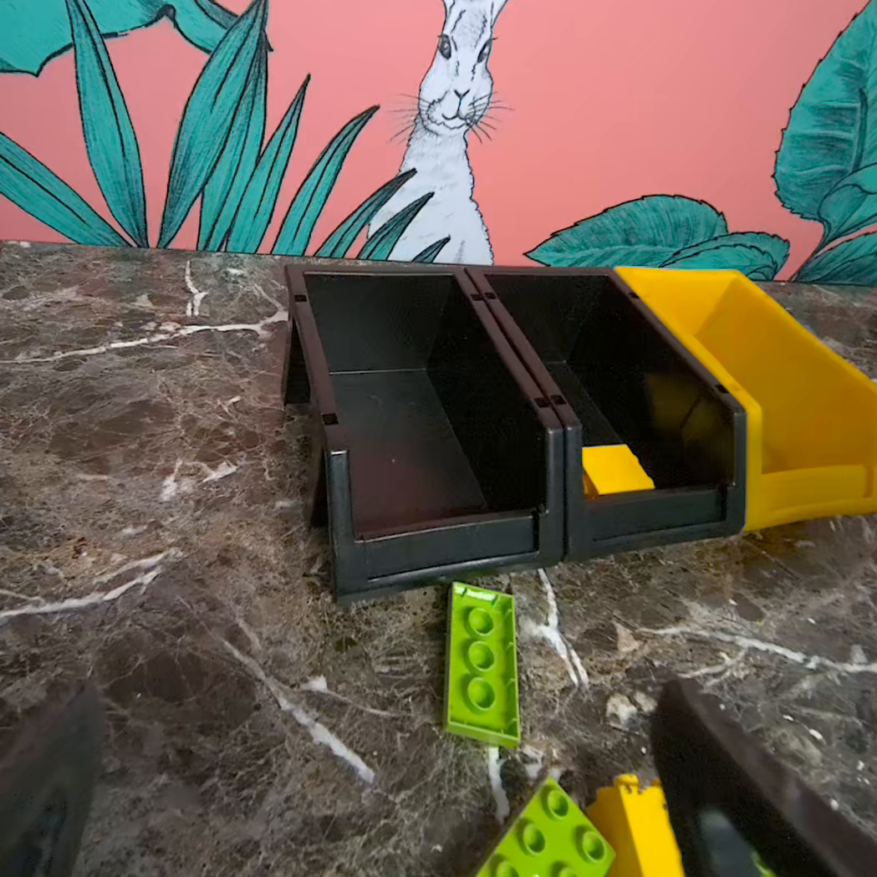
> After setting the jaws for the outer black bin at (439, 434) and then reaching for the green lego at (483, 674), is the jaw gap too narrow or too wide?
too wide
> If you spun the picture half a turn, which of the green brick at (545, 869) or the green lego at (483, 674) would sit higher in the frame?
the green brick
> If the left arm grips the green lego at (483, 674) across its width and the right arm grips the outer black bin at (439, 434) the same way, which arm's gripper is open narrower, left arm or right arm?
left arm
